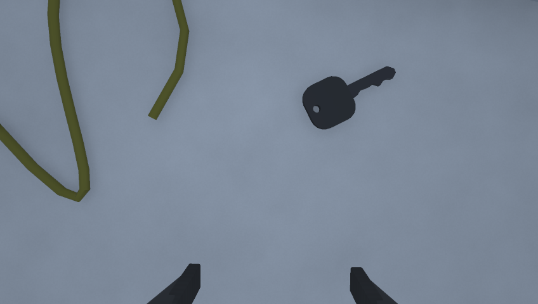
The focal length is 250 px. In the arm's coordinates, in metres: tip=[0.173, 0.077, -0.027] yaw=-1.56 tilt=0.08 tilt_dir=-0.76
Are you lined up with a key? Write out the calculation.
Key: pixel (339, 97)
Going straight down, the gripper lands at: (273, 263)
Gap right in the image ≈ 0.034 m
Gap up in the image ≈ 0.088 m
Image right, in the arm's axes = (cos(yaw), sin(yaw)) = (cos(-1.56), sin(-1.56)) = (0.011, -1.000)
Image up, in the arm's axes = (-sin(yaw), cos(yaw)) = (1.000, 0.011)
Move = gap right × image right + gap up × image up = 0.034 × (0.011, -1.000) + 0.088 × (1.000, 0.011) = (0.088, -0.033) m
Target = tip + move = (0.173, 0.077) + (0.088, -0.033) = (0.261, 0.044) m
Length of the move = √(0.088² + (-0.033)²) = 0.094 m
Lined up (within 0.02 m)? 0.094 ≥ 0.02, so no
